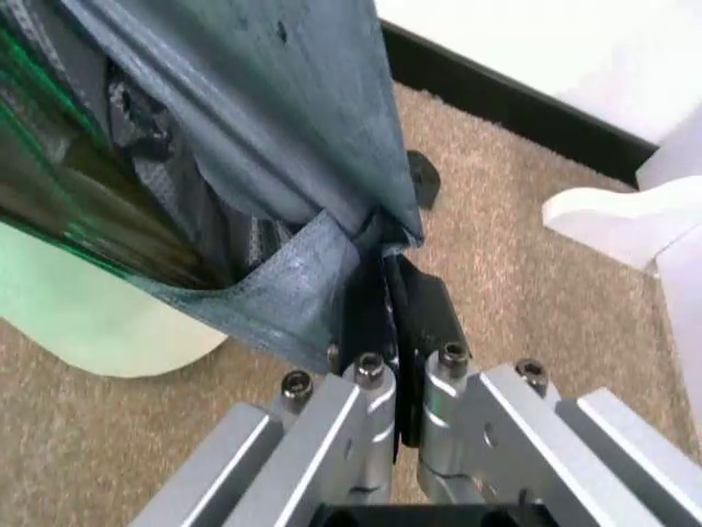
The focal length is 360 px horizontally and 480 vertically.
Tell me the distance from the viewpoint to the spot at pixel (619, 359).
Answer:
37.0 centimetres
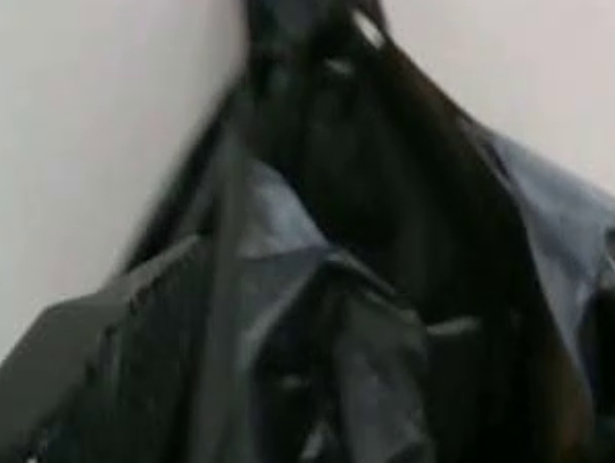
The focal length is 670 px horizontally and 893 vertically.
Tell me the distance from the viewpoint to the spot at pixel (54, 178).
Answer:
32.8 centimetres
